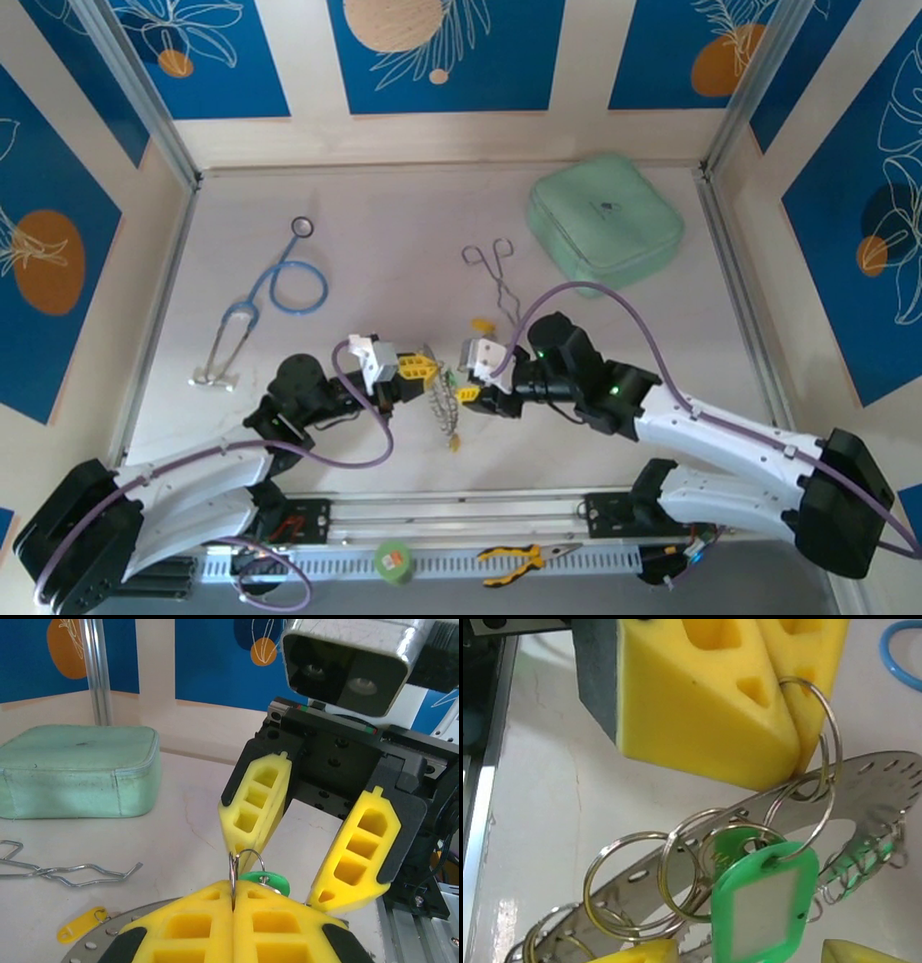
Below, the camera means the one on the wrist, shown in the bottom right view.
For the fingers to line up with the green key at [764, 918], the hand should shift 3 millimeters to the right.
The gripper's vertical error to the green key at [764, 918], expressed in its own frame, is 2 millimeters up.
In the pointing direction, the distance still to close between the jaws and the green key at [764, 918] is 11 millimeters.
